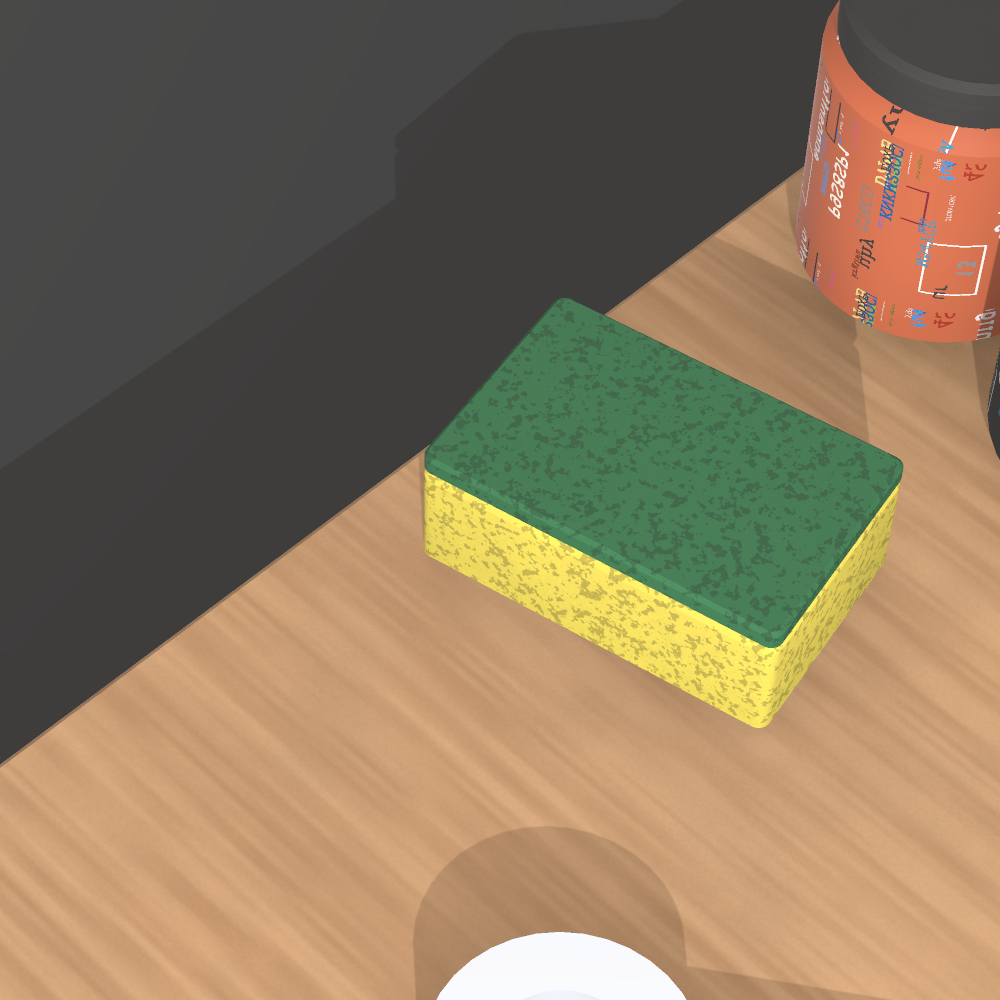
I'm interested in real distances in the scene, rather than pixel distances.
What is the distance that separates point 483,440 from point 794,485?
0.248 feet

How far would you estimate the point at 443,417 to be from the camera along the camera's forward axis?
1.040m

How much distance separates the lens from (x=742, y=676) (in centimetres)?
70.1

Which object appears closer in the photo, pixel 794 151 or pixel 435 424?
pixel 435 424

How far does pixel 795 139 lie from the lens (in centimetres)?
111.6

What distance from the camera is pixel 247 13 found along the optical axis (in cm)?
82.0

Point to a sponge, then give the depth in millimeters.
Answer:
(660,509), 706 millimeters

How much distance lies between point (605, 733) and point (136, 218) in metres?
0.224

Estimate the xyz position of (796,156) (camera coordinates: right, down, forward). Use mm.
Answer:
(112, -130, 1125)

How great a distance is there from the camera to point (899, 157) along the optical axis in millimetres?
741

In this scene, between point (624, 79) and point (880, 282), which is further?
point (624, 79)

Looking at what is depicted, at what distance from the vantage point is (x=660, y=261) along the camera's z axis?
1093mm

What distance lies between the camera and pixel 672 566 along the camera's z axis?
696 mm

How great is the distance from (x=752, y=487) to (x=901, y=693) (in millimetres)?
64

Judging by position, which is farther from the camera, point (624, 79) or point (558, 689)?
point (624, 79)

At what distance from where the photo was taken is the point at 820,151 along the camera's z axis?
2.526 feet

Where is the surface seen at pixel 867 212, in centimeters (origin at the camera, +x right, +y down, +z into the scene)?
(9.4, -7.4, 76.2)

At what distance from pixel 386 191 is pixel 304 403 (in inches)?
3.17
